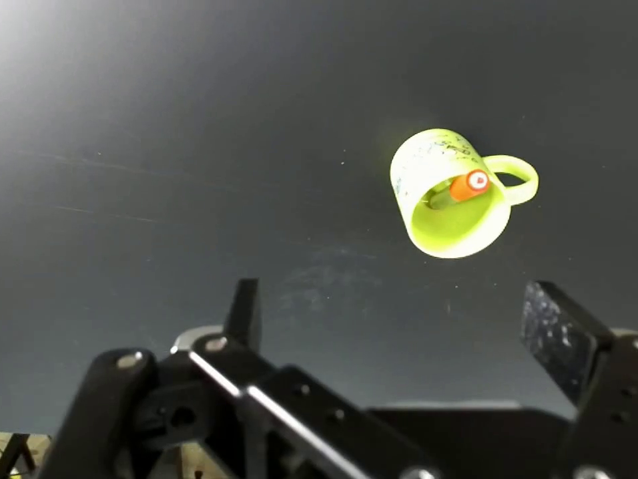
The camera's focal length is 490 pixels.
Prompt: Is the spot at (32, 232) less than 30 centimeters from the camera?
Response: No

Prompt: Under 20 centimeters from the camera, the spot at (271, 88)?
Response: No

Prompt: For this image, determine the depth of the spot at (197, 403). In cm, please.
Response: 11.2 centimeters

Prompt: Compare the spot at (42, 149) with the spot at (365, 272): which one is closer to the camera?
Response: The spot at (42, 149)

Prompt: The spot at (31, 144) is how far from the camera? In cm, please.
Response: 46.3 centimeters

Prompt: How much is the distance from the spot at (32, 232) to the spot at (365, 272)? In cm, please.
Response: 36.6 centimeters

